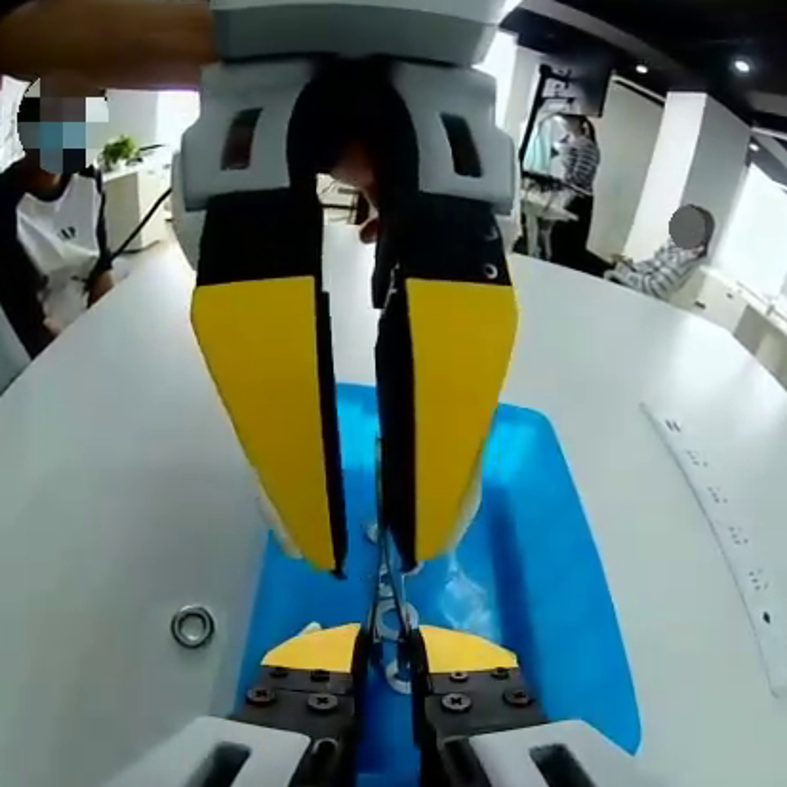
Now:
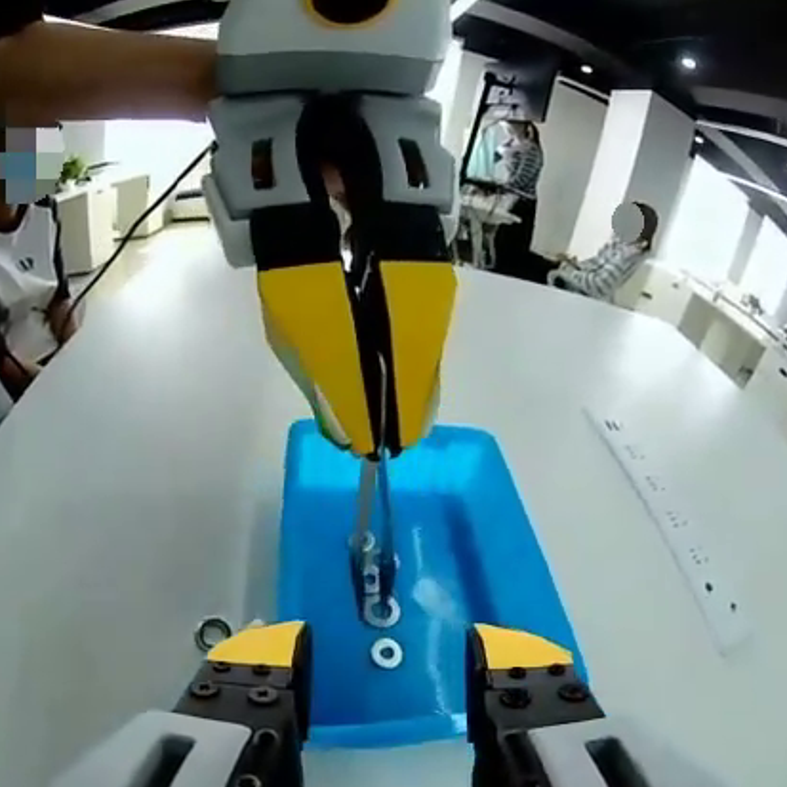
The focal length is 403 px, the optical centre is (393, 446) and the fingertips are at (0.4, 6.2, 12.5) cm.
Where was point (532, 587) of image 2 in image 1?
[582, 601]
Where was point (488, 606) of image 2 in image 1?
[525, 620]
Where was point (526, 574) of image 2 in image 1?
[577, 585]
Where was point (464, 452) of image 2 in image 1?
[513, 436]
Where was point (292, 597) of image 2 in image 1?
[278, 592]
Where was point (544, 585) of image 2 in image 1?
[598, 600]
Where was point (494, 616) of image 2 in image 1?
[528, 631]
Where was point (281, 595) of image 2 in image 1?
[261, 587]
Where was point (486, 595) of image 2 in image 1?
[525, 606]
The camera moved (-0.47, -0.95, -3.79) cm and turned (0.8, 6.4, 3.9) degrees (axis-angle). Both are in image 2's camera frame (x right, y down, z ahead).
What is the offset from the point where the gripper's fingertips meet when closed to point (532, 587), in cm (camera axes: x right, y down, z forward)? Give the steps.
Match in image 1: (582, 601)
Lens distortion: too large to triangulate
Depth ≈ 17.6 cm
Right of the camera ≈ 6.6 cm
Down from the camera ≈ 6.8 cm
Offset = (right, down, depth) - fingertips = (6.6, 6.8, 17.6) - (0.4, 6.2, 12.5) = (6.2, 0.6, 5.1) cm
Would closing now pinch that exact spot? no
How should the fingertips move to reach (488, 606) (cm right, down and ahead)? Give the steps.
Match in image 1: (525, 620)
Lens distortion: too large to triangulate
Depth ≈ 20.3 cm
Right of the camera ≈ 5.2 cm
Down from the camera ≈ 8.8 cm
Offset = (right, down, depth) - fingertips = (5.2, 8.8, 20.3) - (0.4, 6.2, 12.5) = (4.8, 2.6, 7.8) cm
Would closing now pinch that exact spot? no
